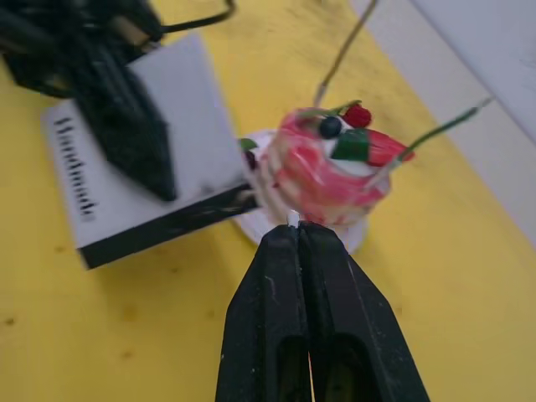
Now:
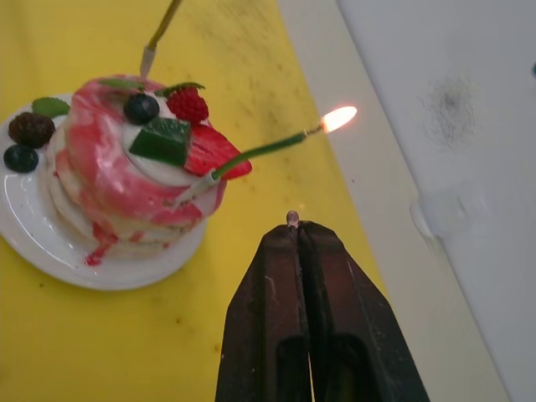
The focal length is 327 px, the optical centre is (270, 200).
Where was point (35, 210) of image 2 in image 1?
[263, 215]
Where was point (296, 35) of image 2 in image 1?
[381, 27]
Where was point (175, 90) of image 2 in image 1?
[343, 109]
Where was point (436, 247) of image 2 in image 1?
out of view
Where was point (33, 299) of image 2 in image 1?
hidden
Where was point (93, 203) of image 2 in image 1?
[307, 201]
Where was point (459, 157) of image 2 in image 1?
out of view
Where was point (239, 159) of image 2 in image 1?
[413, 144]
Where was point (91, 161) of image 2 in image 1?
[306, 170]
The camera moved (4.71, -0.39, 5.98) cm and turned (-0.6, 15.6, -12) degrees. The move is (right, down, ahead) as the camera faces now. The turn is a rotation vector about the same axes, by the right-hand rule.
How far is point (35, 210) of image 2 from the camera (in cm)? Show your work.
Match in image 1: (263, 215)
Lens distortion: small
With the camera's turn undone = (263, 215) rotated by (0.6, -15.6, 12) degrees = (169, 201)
Shift in x = 169 - 35 = 134 px
Pixels from centre = 169 - 270 = -101 px
Depth = (focal length × move right - pixels from centre × move ahead) / shift = (327 × 4.71 - (-101) × 5.98) / 134 = (1540.17 - (-603.98)) / 134 = 2144.15 / 134 = 16.0 cm
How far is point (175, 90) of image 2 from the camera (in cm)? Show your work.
Match in image 1: (343, 109)
Lens distortion: small
With the camera's turn undone = (343, 109) rotated by (0.6, -15.6, 12) degrees = (271, 116)
Shift in x = 271 - 175 = 96 px
Pixels from centre = 271 - 270 = 1 px
Depth = (focal length × move right - pixels from centre × move ahead) / shift = (327 × 4.71 - 1 × 5.98) / 96 = (1540.17 - 5.98) / 96 = 1534.19 / 96 = 16.0 cm
